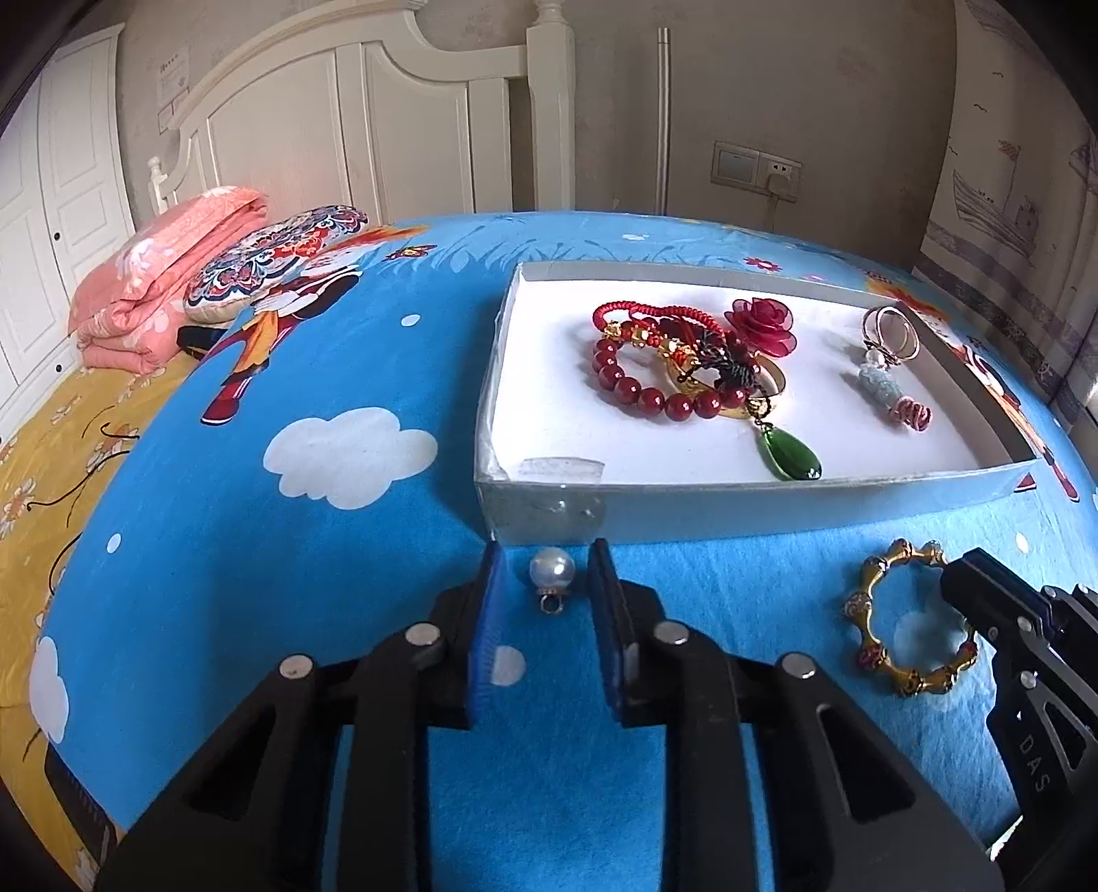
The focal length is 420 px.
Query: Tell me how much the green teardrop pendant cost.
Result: I can't tell its price from a photo.
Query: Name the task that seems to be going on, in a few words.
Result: Sorting jewelry into a box
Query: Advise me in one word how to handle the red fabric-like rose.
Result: Gently
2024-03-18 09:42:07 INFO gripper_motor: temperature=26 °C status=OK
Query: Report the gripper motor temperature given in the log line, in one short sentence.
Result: The gripper motor temperature is 26 °C.
